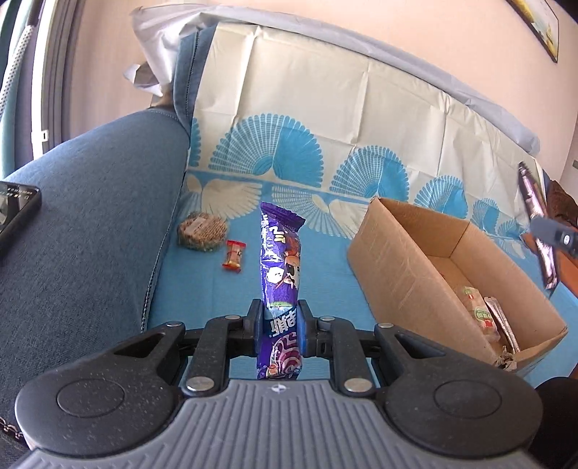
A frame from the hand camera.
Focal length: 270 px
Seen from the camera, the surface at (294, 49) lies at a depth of 53.7 centimeters.
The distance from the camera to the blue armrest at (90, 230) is 16.1 centimeters.
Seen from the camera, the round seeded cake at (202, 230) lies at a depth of 41.5 centimeters.
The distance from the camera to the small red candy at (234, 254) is 40.6 centimeters.
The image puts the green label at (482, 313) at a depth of 34.0 centimeters.
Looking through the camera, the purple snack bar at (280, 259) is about 15.2 centimeters away.
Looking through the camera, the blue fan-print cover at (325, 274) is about 44.2 centimeters away.
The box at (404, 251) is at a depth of 33.1 centimeters.
